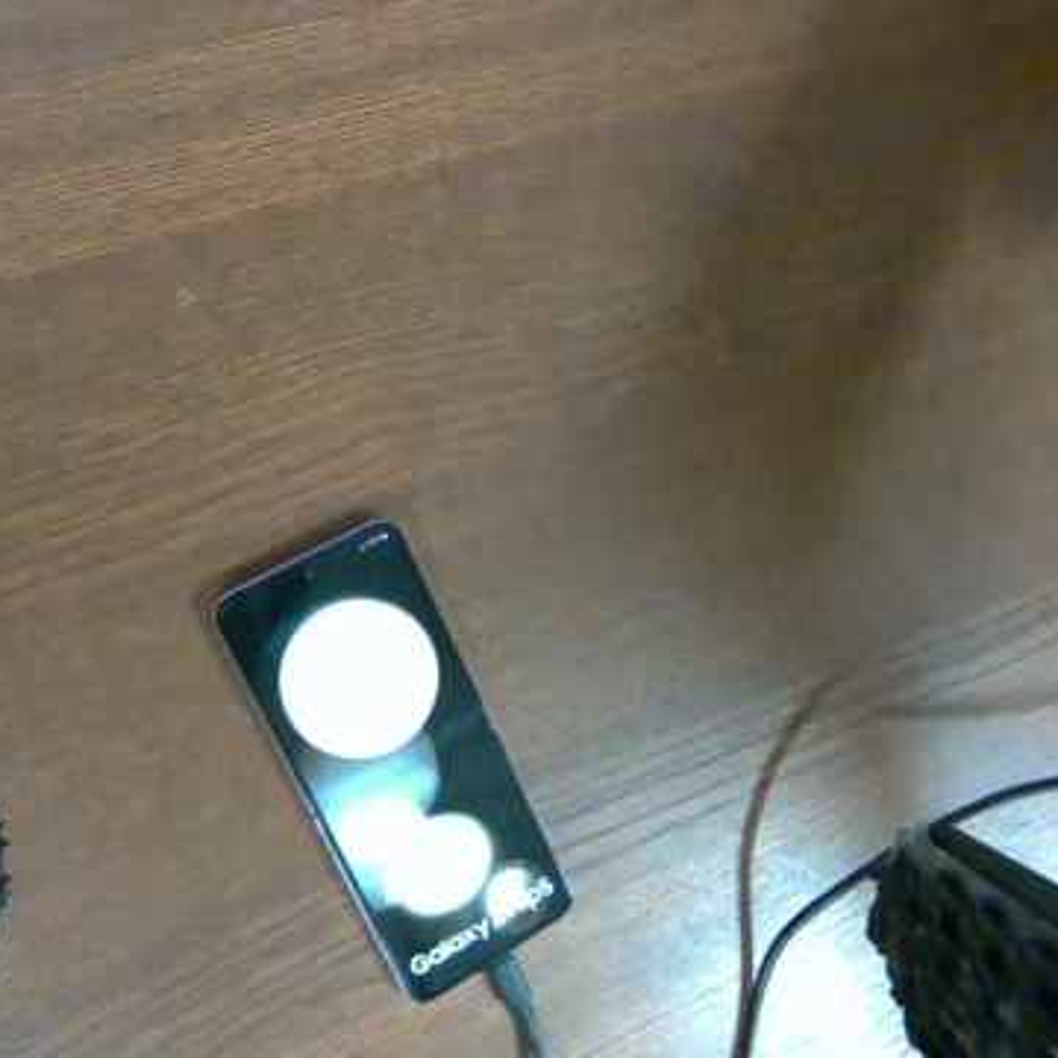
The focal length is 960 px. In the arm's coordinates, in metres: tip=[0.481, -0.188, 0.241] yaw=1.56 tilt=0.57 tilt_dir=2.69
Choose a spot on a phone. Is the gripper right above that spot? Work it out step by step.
Phone: at (330, 627)
Where the gripper would land: (266, 664)
Gap right in the image ≈ 0.022 m
Gap up in the image ≈ 0.012 m
Image right, in the arm's axes = (cos(yaw), sin(yaw)) = (cos(1.56), sin(1.56)) = (0.011, 1.000)
Image up, in the arm's axes = (-sin(yaw), cos(yaw)) = (-1.000, 0.011)
Move = gap right * image right + gap up * image up = 0.022 * (0.011, 1.000) + 0.012 * (-1.000, 0.011) = (-0.012, 0.022) m
New position = tip + move = (0.481, -0.188) + (-0.012, 0.022) = (0.469, -0.166) m
Distance to move = sqrt((-0.012)^2 + 0.022^2) = 0.025 m
Lined up (within 0.02 m)? 0.025 >= 0.02, so no
